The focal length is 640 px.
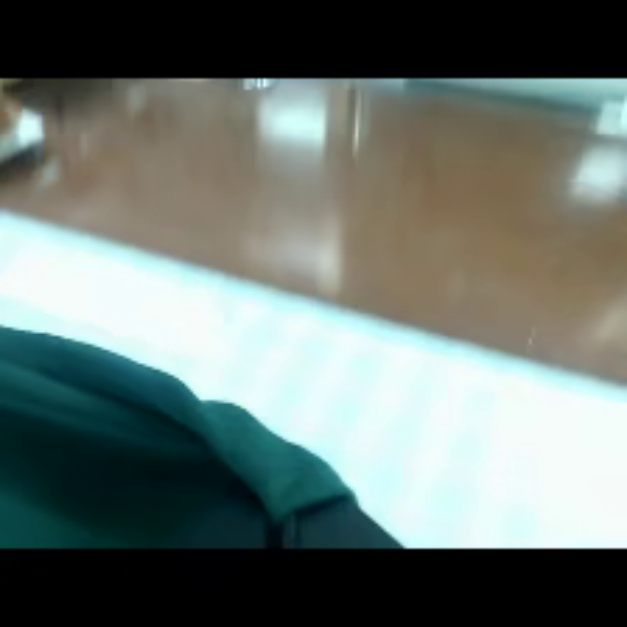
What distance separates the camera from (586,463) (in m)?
0.757

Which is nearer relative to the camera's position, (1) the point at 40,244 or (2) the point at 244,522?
(2) the point at 244,522

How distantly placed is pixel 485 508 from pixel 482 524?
21 millimetres

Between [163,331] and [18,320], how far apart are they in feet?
0.721

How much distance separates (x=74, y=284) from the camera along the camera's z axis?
0.988m

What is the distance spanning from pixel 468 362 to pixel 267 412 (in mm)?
279

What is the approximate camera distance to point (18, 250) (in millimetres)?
1043

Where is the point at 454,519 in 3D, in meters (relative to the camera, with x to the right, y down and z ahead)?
(0.205, 0.192, 0.721)

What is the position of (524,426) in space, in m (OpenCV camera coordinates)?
(0.312, 0.097, 0.792)

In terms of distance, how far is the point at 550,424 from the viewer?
0.792 metres

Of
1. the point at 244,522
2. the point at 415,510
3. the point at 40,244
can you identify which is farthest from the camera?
the point at 40,244

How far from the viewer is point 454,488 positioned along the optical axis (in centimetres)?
74.5

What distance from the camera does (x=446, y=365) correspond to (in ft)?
2.813

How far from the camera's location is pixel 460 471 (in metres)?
0.758

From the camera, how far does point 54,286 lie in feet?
3.230

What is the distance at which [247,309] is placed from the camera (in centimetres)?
94.0

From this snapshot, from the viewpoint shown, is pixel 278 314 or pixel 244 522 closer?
pixel 244 522

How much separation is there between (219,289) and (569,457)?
1.724ft

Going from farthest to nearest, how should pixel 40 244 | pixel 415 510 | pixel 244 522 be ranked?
pixel 40 244 → pixel 415 510 → pixel 244 522

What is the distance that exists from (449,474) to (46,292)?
0.640 meters

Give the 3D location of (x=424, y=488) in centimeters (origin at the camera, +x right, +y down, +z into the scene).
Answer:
(17.7, 16.3, 74.7)

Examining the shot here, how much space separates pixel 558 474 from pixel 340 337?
12.76 inches

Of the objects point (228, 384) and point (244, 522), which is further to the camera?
point (228, 384)
